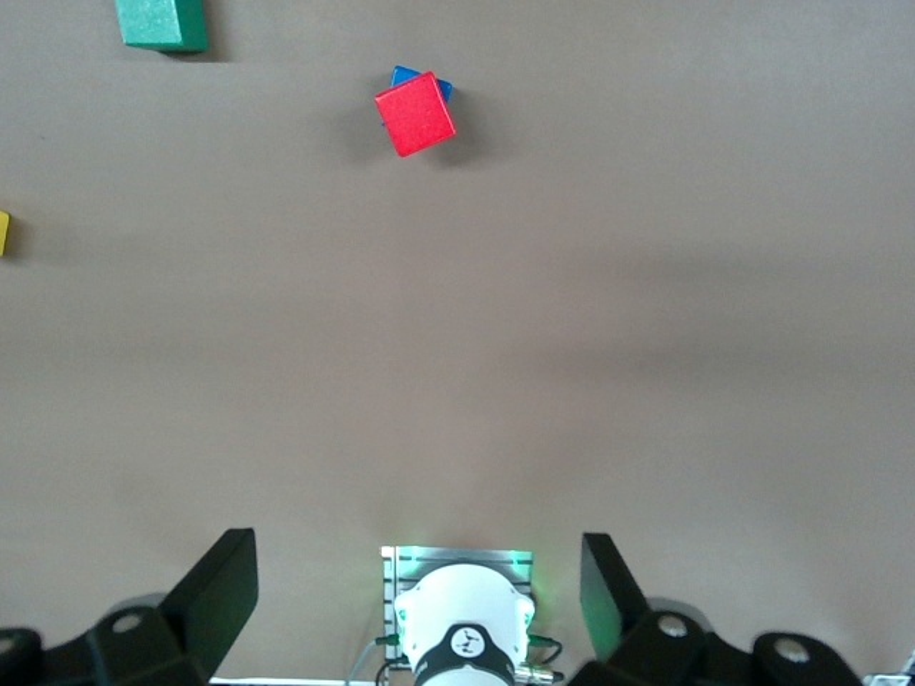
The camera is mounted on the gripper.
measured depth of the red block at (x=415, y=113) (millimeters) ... 427
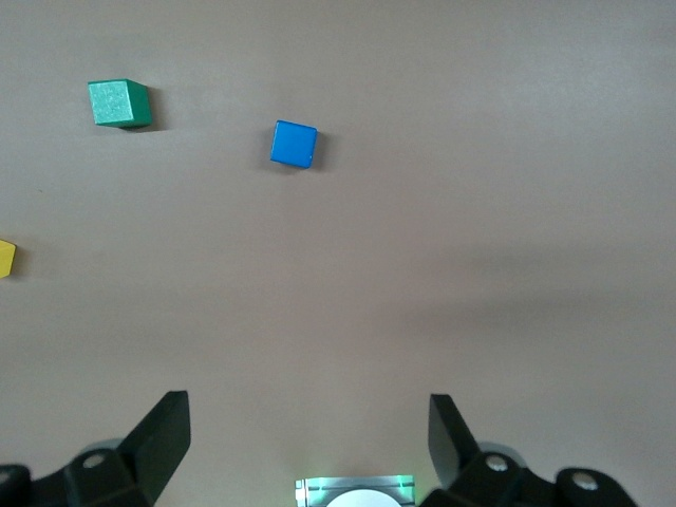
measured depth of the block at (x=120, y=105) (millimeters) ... 487
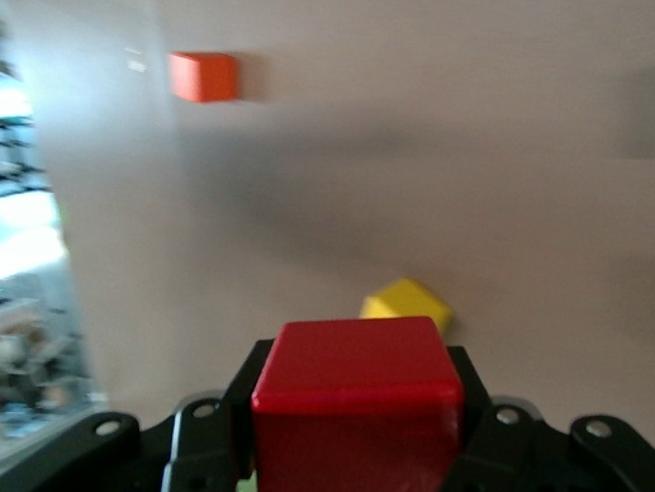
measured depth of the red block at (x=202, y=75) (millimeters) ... 522
